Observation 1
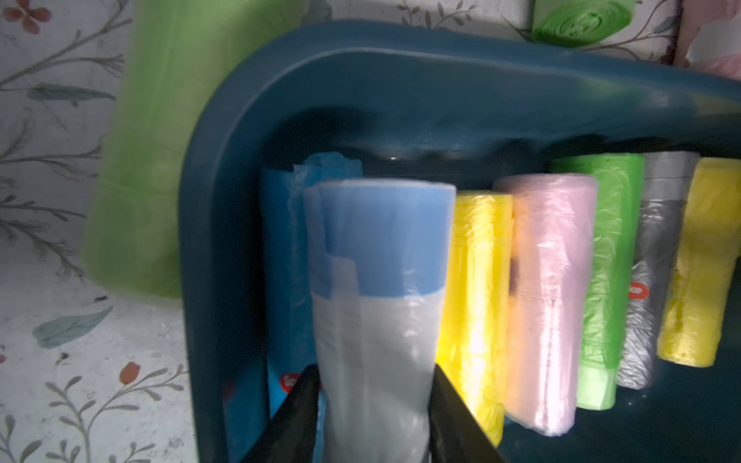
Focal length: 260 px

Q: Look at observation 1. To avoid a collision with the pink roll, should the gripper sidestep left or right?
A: left
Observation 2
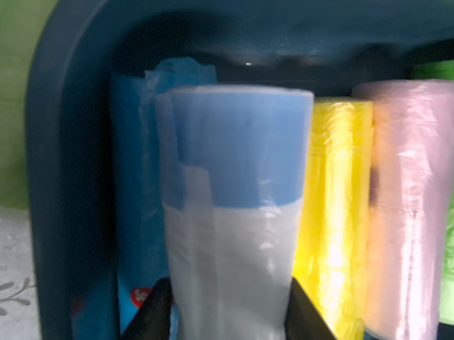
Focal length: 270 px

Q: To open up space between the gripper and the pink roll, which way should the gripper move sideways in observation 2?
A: left
